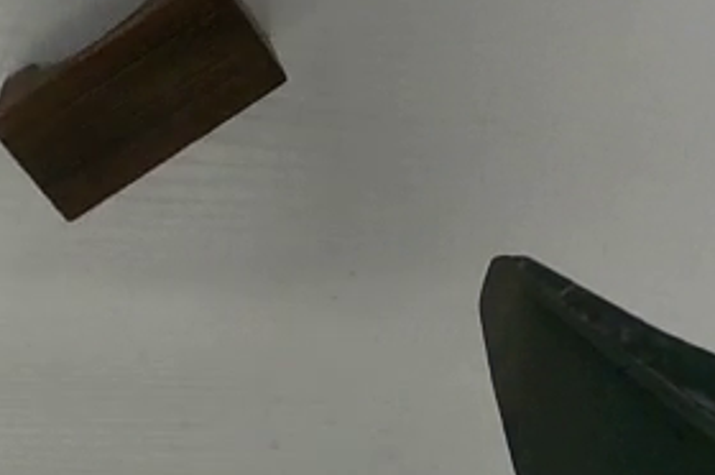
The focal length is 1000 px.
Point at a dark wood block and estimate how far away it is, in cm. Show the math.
Position in the image: (90, 118)
Opposite edges: (20, 162), (245, 12)
Span in pixels = sqrt((245 - 20)^2 + (162 - 12)^2) = 270 px
Physical span ≈ 5.8 cm
Distance from the camera = focal length * physical span / span in pixels = 1000 * 5.8 / 270 = 21.5 cm
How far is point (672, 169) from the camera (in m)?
0.266
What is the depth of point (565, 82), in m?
0.253
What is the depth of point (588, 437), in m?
0.107
